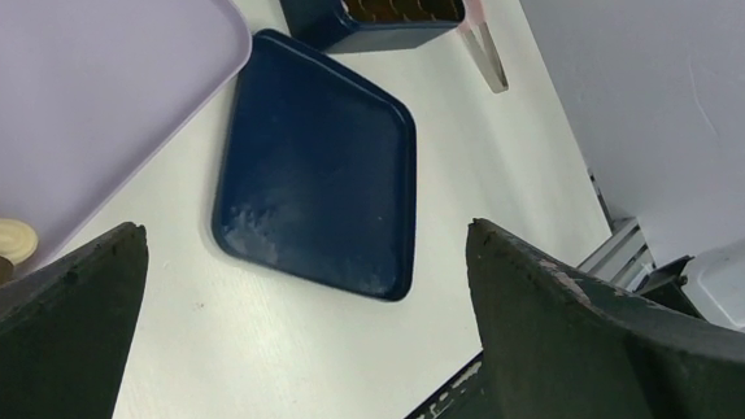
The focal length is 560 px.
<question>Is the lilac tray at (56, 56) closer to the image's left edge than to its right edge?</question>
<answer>Yes</answer>
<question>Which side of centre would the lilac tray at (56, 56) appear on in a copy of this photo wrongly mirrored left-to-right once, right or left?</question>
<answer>Right</answer>
